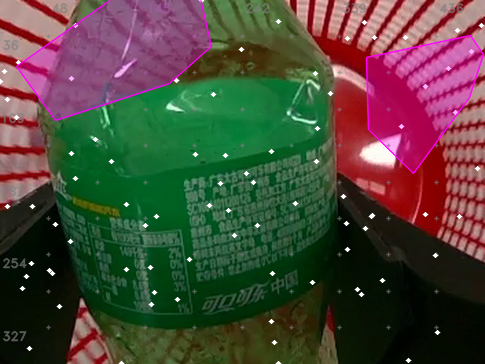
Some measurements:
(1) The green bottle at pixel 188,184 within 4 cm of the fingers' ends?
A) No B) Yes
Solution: A)
